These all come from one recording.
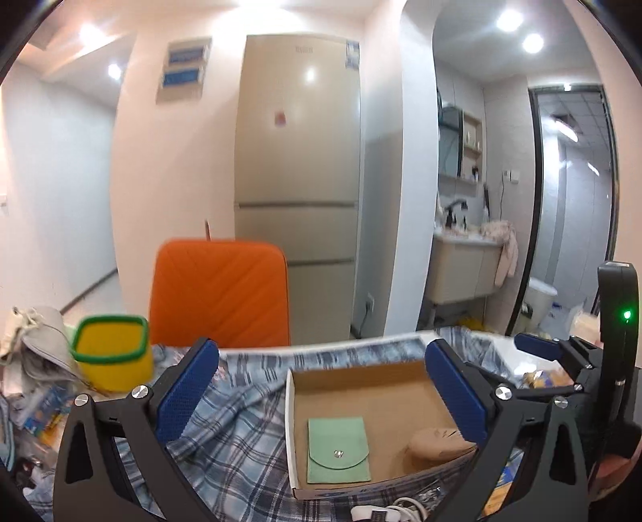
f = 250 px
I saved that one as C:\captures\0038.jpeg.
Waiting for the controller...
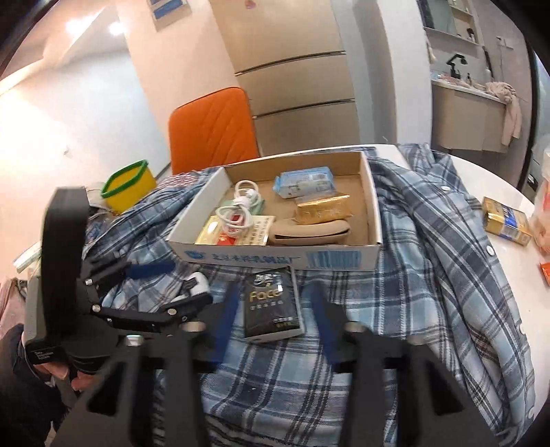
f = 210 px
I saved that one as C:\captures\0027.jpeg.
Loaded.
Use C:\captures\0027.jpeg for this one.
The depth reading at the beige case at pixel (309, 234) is 17 centimetres.
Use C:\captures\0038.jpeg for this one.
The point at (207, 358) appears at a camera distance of 9 centimetres.
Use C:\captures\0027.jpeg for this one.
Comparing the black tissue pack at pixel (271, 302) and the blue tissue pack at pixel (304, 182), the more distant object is the blue tissue pack.
